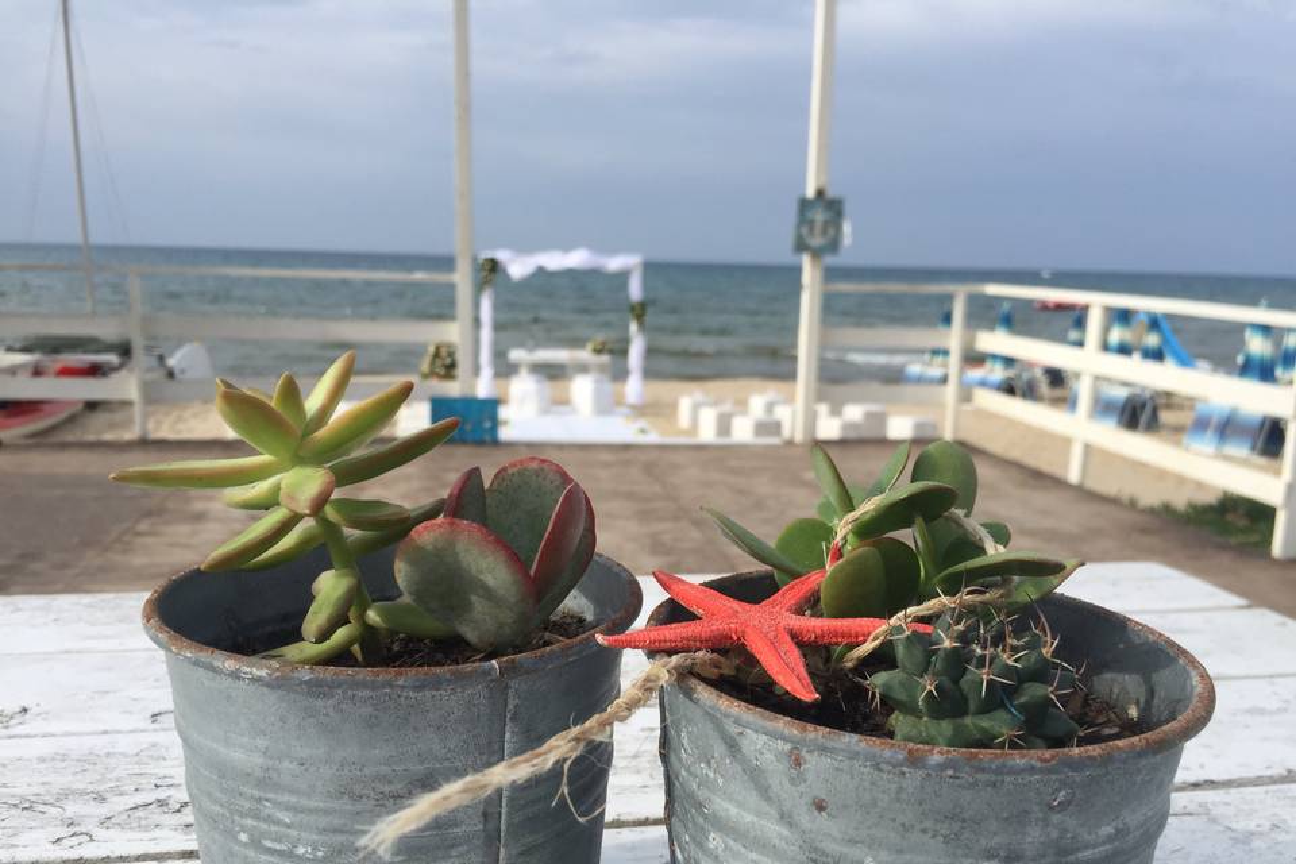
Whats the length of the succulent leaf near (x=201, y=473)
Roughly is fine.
40 mm
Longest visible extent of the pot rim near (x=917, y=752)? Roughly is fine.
114 mm
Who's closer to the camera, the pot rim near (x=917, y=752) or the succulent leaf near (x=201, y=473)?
the pot rim
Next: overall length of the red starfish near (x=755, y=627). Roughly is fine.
71 mm
